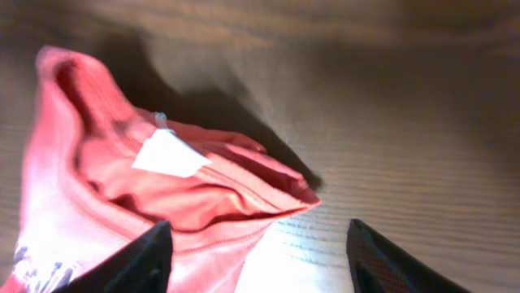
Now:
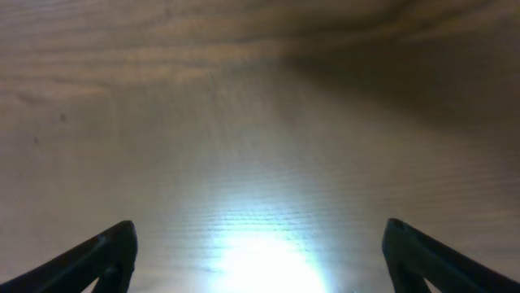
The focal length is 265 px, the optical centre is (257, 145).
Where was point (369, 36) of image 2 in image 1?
[456, 40]
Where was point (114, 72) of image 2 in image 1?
[167, 23]
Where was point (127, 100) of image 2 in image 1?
[175, 57]
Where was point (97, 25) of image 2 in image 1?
out of view
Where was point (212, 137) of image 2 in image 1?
[263, 115]
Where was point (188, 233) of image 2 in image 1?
hidden
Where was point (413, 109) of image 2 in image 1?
[485, 126]
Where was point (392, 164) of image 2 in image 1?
[450, 179]
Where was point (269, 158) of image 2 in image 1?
[321, 148]
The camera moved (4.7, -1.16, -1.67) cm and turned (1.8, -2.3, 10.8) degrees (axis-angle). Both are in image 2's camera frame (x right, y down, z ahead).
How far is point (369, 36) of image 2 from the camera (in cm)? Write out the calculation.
Match in image 1: (456, 40)
Lens distortion: small
Without the rotation = (456, 40) rotated by (-1.8, 2.3, -10.8) degrees = (447, 10)
Shift in x = 447 − 369 = 78 px
Pixels from centre = 447 − 257 = 190 px
Depth = (focal length × move right − pixels from centre × move ahead) / shift = (265 × 4.7 − 190 × (-1.67)) / 78 = (1245.5 − (-317.3)) / 78 = 1562.8 / 78 = 20.0 cm
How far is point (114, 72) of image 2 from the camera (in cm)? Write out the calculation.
Match in image 1: (167, 23)
Lens distortion: small
Without the rotation = (167, 23) rotated by (-1.8, 2.3, -10.8) degrees = (160, 52)
Shift in x = 160 − 114 = 46 px
Pixels from centre = 160 − 257 = -97 px
Depth = (focal length × move right − pixels from centre × move ahead) / shift = (265 × 4.7 − (-97) × (-1.67)) / 46 = (1245.5 − 161.99) / 46 = 1083.51 / 46 = 23.6 cm
